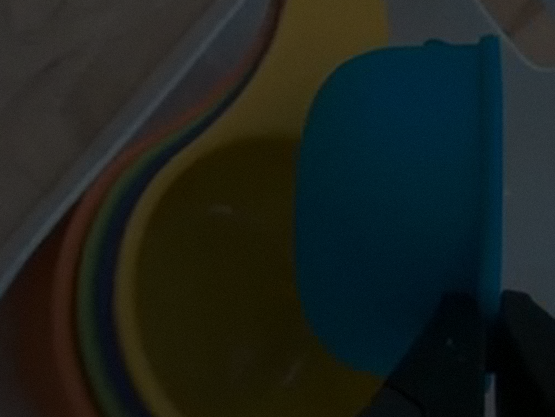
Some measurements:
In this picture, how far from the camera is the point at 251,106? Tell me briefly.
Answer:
I'd say 6.2 in.
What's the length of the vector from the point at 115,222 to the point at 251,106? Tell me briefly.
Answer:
They're about 1.5 in apart.
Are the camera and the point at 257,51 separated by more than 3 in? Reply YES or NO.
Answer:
YES
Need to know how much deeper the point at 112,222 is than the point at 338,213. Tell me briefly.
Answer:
The point at 112,222 sits 1.3 in further back.
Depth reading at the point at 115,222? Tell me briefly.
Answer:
It's about 5.8 in away.
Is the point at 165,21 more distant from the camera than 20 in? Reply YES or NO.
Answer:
NO
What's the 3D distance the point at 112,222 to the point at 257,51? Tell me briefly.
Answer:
Estimated: 2.0 in.
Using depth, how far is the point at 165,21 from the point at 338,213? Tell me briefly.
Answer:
5.1 in
